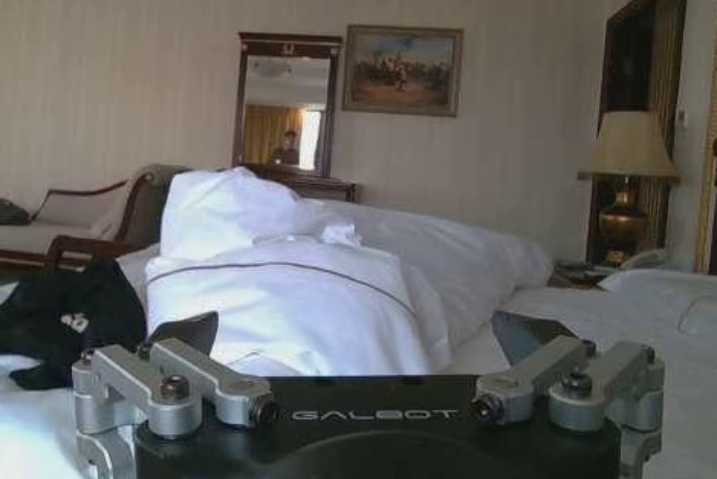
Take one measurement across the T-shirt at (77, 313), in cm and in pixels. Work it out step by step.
Real size ~ 23.3 cm
Edge pixels: (4, 355), (131, 284)
Size in the image = sqrt((131 - 4)**2 + (355 - 284)**2) = 145 px
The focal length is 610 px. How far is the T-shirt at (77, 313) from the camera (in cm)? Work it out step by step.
Depth = focal length * real size / size in the image = 610 * 23.3 / 145 = 98.0 cm
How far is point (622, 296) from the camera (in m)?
2.05
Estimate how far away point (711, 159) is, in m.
2.41
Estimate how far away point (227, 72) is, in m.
4.30
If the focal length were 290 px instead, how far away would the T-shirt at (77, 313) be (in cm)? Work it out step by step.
Depth = focal length * real size / size in the image = 290 * 23.3 / 145 = 46.6 cm
